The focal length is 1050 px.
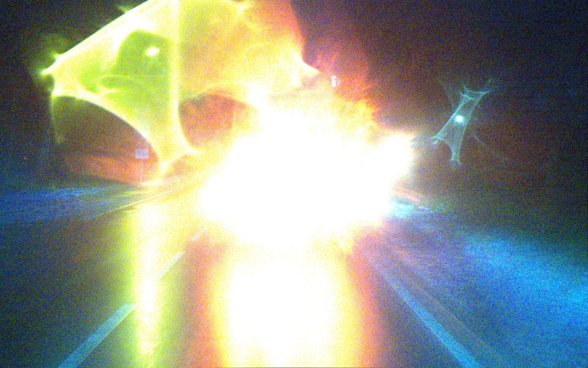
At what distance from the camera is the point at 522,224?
23.2 metres

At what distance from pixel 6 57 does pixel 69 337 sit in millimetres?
37787

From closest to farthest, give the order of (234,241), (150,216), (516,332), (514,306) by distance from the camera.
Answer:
(516,332) < (514,306) < (234,241) < (150,216)

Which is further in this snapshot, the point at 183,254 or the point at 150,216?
the point at 150,216

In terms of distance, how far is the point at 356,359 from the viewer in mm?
8287

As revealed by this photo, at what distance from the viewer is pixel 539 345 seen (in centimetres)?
860

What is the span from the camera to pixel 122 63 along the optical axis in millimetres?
43712

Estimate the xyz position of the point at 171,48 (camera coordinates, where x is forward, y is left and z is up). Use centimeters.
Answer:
(4904, 566, 609)

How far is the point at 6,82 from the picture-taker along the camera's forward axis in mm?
45813

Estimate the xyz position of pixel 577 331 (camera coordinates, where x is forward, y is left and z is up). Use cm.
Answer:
(917, -249, -131)

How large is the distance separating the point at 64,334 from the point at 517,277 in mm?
6512

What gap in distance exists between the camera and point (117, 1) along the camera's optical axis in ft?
143

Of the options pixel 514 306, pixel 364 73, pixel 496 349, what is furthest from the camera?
pixel 364 73

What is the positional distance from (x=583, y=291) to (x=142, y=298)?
186 inches

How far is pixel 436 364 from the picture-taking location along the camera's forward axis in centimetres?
802

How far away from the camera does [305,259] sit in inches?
691

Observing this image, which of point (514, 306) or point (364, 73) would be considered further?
point (364, 73)

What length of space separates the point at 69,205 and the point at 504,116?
20.4 metres

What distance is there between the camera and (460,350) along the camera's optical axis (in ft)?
28.4

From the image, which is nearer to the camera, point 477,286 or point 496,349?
point 496,349

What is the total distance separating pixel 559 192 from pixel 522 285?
32129 millimetres

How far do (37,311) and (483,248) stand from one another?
8455mm

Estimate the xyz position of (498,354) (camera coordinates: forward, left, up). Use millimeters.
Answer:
(8172, -1605, -1342)
